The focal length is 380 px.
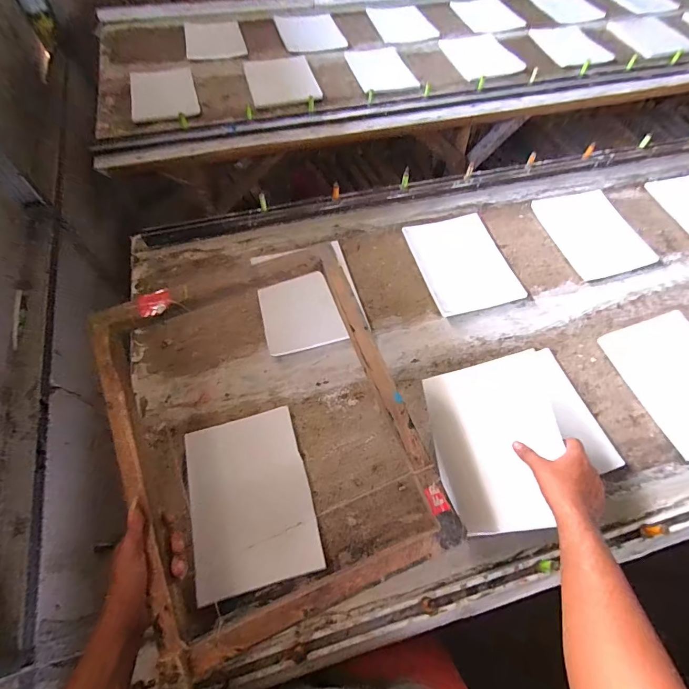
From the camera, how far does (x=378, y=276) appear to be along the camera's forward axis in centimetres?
88.3

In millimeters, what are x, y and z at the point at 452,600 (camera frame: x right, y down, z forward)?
(160, 378, 562)

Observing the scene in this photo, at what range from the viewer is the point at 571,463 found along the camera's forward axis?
0.532 meters

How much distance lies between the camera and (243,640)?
0.462 metres

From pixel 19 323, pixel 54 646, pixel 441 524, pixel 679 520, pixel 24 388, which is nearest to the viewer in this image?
pixel 441 524

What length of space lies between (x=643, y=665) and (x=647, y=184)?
114.6cm

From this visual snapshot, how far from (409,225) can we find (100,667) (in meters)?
0.946

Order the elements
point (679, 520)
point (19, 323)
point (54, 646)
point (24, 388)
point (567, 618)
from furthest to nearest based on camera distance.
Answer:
point (19, 323) > point (24, 388) > point (54, 646) > point (679, 520) > point (567, 618)

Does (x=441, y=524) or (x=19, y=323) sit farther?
(x=19, y=323)

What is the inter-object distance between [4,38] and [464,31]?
152.7 cm

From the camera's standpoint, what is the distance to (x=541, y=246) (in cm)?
93.2

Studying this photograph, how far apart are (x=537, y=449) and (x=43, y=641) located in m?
0.969

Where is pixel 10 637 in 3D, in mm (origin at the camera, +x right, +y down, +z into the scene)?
(-621, 543, 706)

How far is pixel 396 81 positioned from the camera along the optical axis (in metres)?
1.198

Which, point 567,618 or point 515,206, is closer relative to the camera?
point 567,618

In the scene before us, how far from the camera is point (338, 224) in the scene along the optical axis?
95.6 cm

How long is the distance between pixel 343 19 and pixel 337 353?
4.369 ft

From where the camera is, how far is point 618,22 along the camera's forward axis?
1368 mm

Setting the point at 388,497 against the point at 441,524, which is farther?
the point at 388,497

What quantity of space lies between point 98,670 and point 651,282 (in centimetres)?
119.2

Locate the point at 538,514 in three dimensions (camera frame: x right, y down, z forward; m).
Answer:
(0.286, 0.251, 0.562)

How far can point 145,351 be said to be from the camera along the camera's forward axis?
78.1 cm

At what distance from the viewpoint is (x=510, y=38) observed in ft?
4.450
